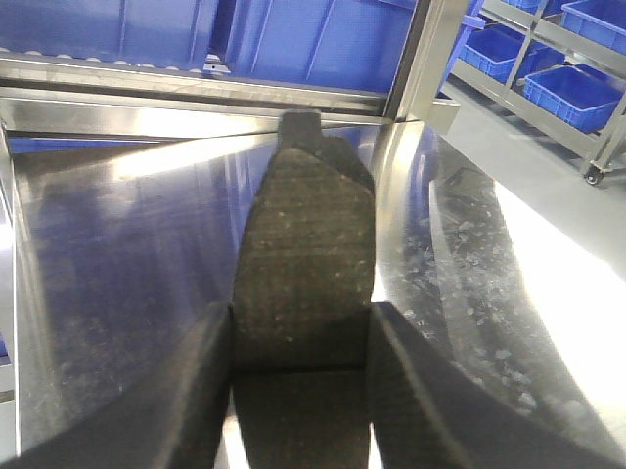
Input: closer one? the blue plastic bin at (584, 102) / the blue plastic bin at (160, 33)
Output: The blue plastic bin at (160, 33) sits closer.
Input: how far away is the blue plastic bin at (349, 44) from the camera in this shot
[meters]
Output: About 0.771 m.
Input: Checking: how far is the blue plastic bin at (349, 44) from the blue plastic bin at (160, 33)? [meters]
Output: My estimate is 0.290 m.
